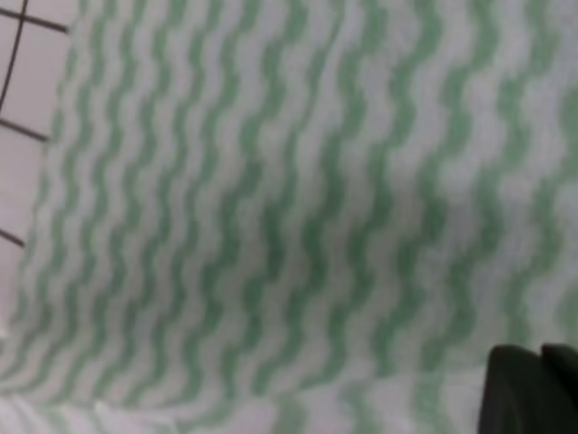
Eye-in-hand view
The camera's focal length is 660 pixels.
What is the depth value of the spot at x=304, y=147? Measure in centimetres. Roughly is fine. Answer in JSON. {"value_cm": 19}
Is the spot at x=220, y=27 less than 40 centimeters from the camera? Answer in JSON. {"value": true}
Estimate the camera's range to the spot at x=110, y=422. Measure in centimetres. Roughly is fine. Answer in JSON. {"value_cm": 19}
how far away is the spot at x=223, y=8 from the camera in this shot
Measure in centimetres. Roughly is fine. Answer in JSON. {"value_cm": 20}
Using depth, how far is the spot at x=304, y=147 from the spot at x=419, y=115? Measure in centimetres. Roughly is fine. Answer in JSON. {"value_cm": 3}
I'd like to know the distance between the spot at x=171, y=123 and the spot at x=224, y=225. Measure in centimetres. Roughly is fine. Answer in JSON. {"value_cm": 4}
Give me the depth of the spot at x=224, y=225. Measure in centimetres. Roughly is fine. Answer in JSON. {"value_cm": 20}
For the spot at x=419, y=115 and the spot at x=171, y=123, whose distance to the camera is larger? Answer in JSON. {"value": "spot at x=171, y=123"}
